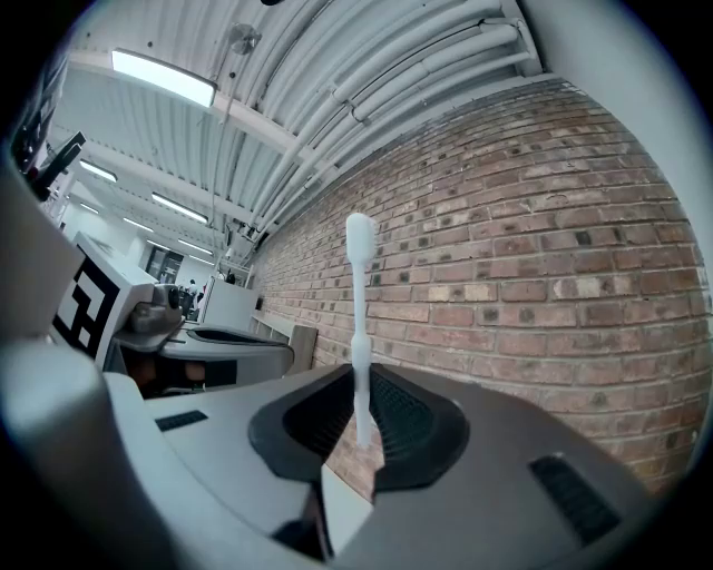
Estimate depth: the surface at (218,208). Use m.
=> roughly 2.243 m
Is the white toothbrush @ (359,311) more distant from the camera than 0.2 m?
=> no
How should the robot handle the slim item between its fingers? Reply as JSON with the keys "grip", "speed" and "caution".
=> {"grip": "light but steady, around the handle", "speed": "slow", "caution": "keep the head from touching other surfaces"}
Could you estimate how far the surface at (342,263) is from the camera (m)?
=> roughly 0.817 m
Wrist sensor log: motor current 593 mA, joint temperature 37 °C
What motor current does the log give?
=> It gives 593 mA.
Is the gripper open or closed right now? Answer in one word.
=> Closed
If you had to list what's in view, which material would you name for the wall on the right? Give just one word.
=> Brick
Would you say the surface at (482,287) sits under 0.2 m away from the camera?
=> no
